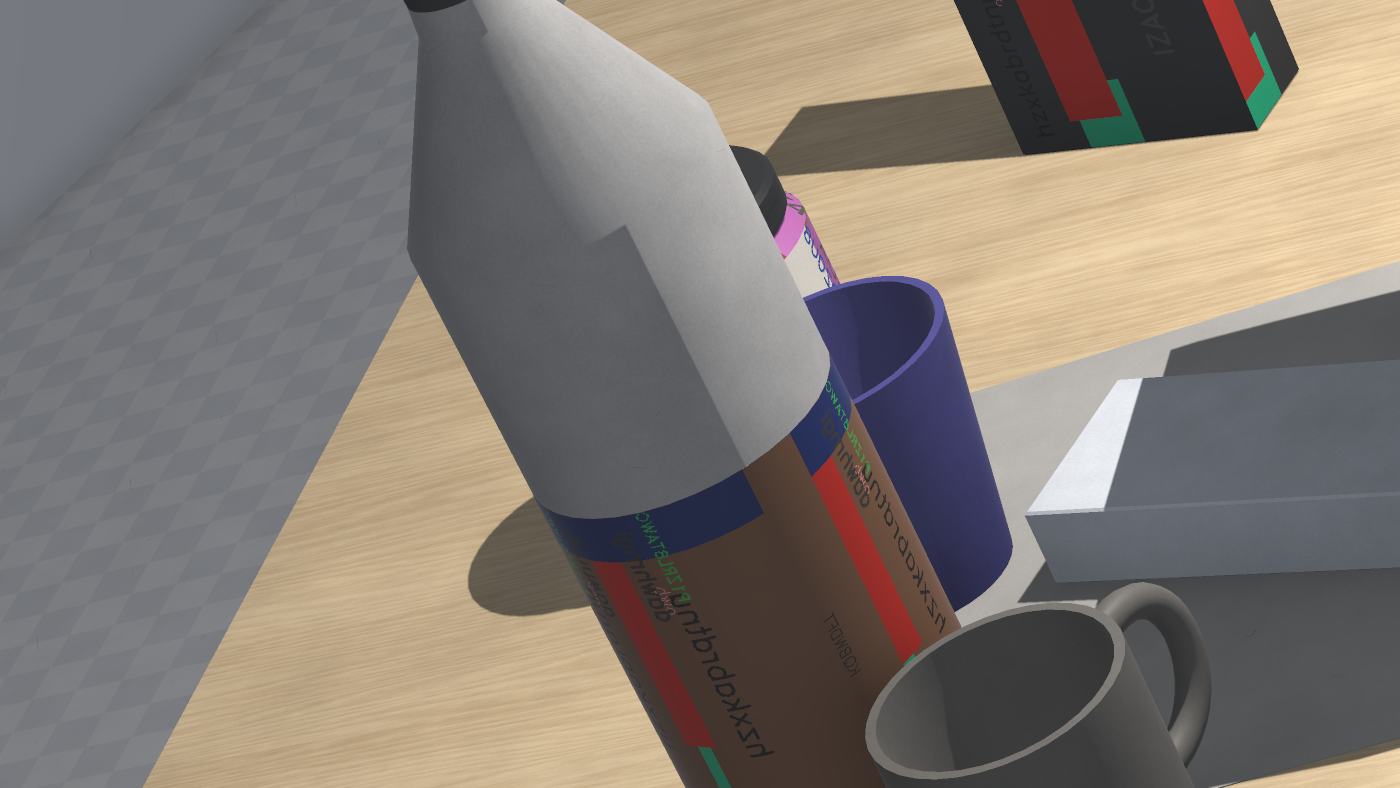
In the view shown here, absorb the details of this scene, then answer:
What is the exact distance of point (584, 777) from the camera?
1.58 m

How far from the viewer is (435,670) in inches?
65.89

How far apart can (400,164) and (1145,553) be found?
8.433ft

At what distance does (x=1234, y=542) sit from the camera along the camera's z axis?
59.51 inches

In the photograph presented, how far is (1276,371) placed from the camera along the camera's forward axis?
155.4 cm

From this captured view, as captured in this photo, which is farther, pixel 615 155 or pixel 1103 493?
pixel 1103 493

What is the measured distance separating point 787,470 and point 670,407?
0.130ft

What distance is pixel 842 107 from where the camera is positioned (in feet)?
6.23

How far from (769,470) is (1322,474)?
0.20 metres

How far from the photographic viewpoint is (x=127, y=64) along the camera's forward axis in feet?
14.30

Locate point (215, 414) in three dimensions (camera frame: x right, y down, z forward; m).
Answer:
(-0.354, 0.015, 3.826)

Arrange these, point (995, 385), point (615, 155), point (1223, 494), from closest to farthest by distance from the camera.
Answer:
point (615, 155) → point (1223, 494) → point (995, 385)

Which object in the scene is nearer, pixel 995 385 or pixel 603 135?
pixel 603 135

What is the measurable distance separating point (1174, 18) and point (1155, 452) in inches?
9.43

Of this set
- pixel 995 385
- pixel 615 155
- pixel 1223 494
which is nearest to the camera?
pixel 615 155

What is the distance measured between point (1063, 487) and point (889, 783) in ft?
0.69

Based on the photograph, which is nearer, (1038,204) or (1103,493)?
(1103,493)

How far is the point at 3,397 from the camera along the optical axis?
13.156ft

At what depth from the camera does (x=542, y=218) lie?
132.7 cm

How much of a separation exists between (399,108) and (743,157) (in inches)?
99.69

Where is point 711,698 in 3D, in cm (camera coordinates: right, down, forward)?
(0.3, 8.1, 139.5)

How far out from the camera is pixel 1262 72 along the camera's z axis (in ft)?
5.75

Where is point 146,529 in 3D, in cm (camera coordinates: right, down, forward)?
(-39.3, 9.6, 371.4)
